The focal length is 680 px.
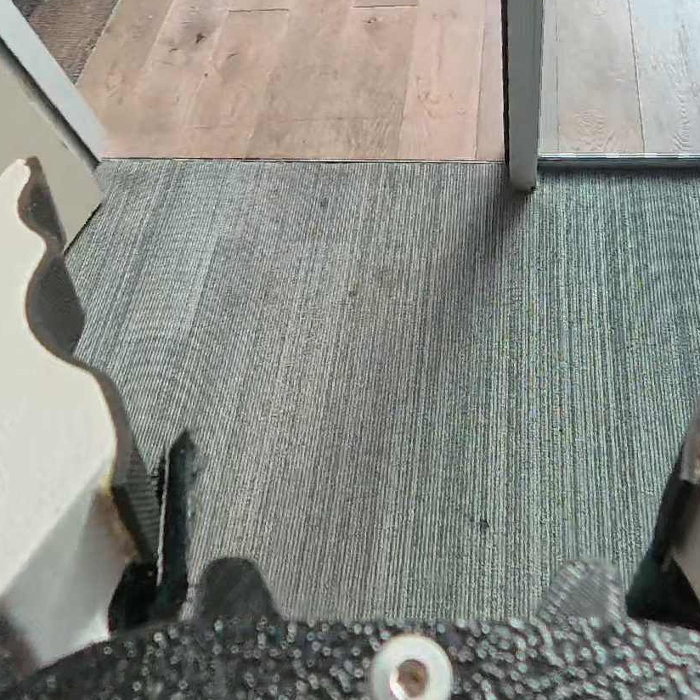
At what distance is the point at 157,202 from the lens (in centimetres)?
145.6

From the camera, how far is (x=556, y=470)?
109.2 centimetres

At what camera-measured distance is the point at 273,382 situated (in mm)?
1248

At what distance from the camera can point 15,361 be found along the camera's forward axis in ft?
0.281

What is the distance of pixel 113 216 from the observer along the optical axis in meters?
1.464
